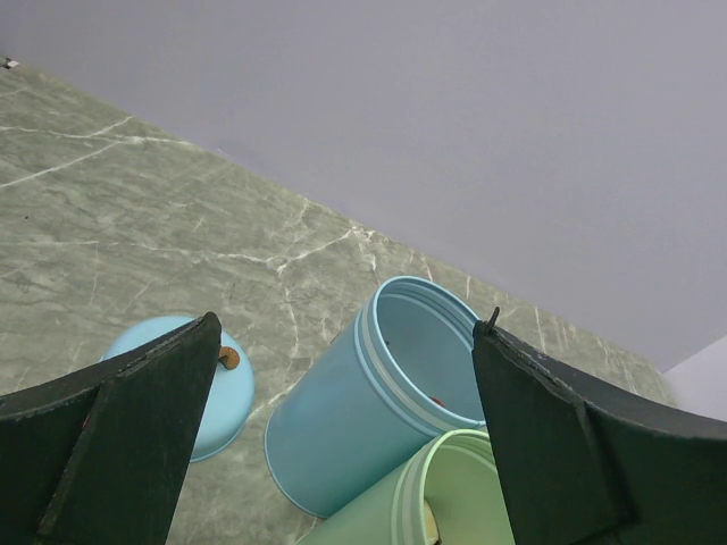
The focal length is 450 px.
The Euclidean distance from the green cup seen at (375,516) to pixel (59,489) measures 16.9 cm.
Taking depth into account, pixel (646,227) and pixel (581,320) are 20.4 cm apart.
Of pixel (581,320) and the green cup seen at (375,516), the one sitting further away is pixel (581,320).
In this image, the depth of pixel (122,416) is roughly 9.1 cm.
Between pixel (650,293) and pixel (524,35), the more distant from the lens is pixel (650,293).
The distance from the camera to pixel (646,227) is 65.6 cm.
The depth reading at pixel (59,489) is 7.3 cm.
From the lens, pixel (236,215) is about 49.6 cm away.
